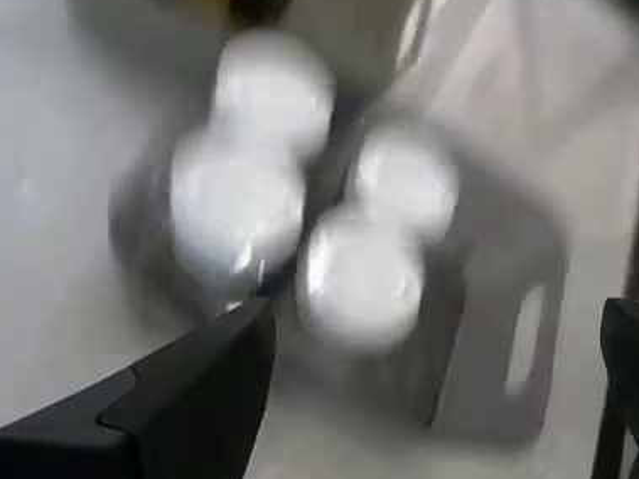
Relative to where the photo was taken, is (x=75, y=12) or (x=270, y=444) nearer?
(x=270, y=444)

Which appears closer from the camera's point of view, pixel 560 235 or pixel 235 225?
pixel 235 225

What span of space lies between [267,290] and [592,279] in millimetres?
299

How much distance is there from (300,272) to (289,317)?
18 mm

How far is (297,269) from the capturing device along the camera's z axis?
0.193 meters

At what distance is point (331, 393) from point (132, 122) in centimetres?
17.8

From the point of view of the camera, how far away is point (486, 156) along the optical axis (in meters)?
0.400

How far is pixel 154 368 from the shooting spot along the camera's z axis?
0.078 meters

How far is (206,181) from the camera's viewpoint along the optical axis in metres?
0.183

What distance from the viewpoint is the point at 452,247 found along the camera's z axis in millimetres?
353

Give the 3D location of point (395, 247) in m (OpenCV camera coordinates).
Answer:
(0.029, 0.003, 0.201)

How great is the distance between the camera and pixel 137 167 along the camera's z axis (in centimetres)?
29.6

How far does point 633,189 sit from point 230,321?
472 millimetres

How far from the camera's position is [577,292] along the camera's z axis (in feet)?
1.246

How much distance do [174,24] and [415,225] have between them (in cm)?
17.4

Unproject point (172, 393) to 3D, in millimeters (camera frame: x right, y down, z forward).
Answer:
(-18, 19, 70)

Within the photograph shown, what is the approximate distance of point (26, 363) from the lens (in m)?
0.246

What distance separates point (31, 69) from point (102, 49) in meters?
0.037

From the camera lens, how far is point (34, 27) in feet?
1.004

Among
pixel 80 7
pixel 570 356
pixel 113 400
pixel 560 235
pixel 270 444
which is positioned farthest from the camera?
pixel 560 235

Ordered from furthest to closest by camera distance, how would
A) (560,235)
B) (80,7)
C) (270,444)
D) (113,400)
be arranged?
1. (560,235)
2. (80,7)
3. (270,444)
4. (113,400)

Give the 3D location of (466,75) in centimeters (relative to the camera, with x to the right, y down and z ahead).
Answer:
(11.9, -13.3, 42.8)

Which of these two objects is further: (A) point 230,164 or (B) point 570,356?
(B) point 570,356
